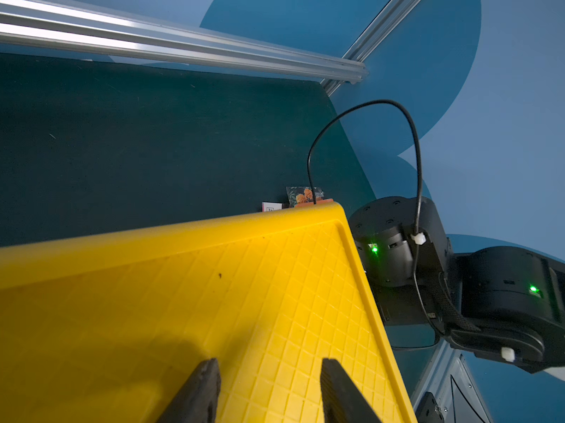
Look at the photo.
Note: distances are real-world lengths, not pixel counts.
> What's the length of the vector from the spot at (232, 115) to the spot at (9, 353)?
I get 40.3cm.
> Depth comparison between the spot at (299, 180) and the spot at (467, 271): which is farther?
The spot at (299, 180), I'd say.
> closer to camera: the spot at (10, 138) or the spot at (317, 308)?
I'd say the spot at (317, 308).
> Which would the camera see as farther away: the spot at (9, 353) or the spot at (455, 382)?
That's the spot at (455, 382).
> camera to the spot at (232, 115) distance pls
The camera is 41.6cm from the spot at (232, 115).
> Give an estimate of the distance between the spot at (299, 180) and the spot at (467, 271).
Looks like 30.1cm.
